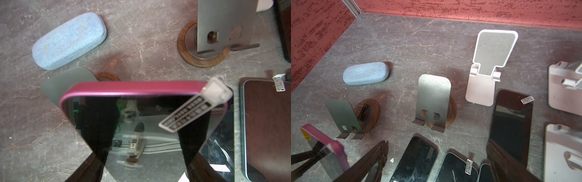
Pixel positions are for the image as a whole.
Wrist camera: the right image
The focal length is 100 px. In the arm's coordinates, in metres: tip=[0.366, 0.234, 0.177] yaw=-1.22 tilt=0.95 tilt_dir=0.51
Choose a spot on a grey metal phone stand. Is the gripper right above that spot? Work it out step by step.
Grey metal phone stand: at (343, 116)
Where the gripper would land: (448, 144)
Offset right in the image: about -0.230 m
Offset up in the image: about 0.054 m
Image right, in the arm's axes = (cos(yaw), sin(yaw)) = (cos(-1.22), sin(-1.22)) = (0.344, -0.939)
Image up, in the arm's axes = (-sin(yaw), cos(yaw)) = (0.939, 0.344)
Move = offset right * image right + offset up * image up = -0.230 * (0.344, -0.939) + 0.054 * (0.939, 0.344) = (-0.028, 0.235) m
Goal = tip + move = (0.366, 0.234) + (-0.028, 0.235) = (0.338, 0.469) m
Distance to move = sqrt((-0.028)^2 + 0.235^2) = 0.237 m
Lined up (within 0.02 m)? 0.237 >= 0.02, so no
